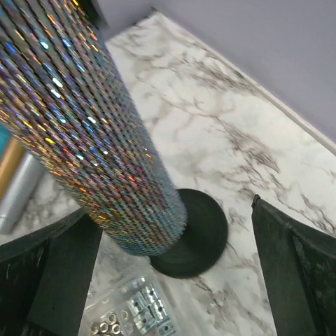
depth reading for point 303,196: 32.8 centimeters
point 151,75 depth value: 49.3 centimeters
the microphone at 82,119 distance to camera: 8.8 centimeters
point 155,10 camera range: 61.5 centimeters
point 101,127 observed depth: 9.2 centimeters
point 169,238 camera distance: 12.9 centimeters
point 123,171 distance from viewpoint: 10.5 centimeters
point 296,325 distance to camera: 8.8 centimeters
